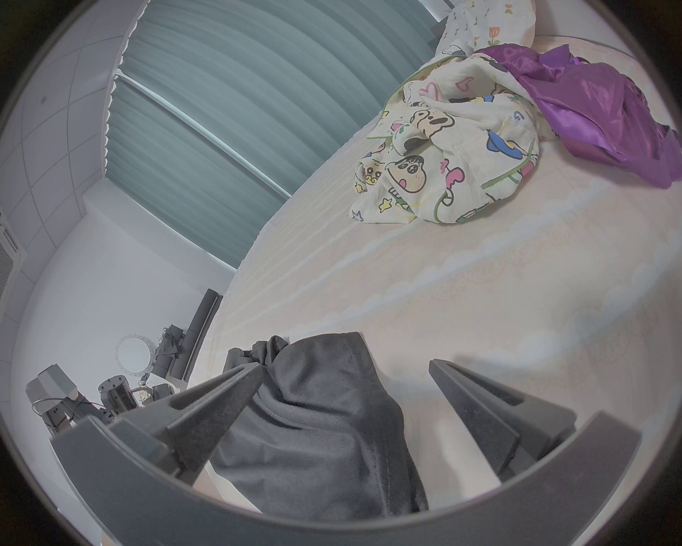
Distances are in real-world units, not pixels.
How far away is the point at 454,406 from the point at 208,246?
9.311ft

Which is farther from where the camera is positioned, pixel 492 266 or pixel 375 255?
pixel 375 255

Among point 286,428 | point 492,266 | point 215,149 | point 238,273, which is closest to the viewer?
point 492,266

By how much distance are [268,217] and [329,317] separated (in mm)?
1871

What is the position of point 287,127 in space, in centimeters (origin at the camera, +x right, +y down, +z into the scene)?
(-39.6, -109.9, 113.2)

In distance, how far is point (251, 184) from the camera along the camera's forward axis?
151.8cm

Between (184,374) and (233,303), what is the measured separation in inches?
69.74

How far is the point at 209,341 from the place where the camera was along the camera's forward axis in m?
0.742

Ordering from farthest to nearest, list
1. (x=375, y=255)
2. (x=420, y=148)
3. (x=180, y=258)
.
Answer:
(x=180, y=258) > (x=375, y=255) > (x=420, y=148)

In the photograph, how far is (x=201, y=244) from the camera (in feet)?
7.020

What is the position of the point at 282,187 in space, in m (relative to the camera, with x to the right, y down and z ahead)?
(-0.522, -0.780, 1.537)

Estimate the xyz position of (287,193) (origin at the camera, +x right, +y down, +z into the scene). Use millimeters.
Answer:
(-489, -737, 1572)

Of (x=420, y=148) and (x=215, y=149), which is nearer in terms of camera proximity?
(x=420, y=148)

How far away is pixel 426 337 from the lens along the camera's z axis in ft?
0.388

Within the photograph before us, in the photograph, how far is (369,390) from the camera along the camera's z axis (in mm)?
114

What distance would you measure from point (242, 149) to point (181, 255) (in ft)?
5.413

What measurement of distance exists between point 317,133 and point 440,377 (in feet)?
5.143

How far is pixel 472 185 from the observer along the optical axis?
0.110 m

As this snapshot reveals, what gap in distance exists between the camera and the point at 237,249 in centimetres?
220.8

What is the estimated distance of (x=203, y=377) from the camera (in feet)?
1.804

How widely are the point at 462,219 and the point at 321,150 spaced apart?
4.866 feet

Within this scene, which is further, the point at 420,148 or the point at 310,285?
the point at 310,285

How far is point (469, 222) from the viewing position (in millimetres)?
135
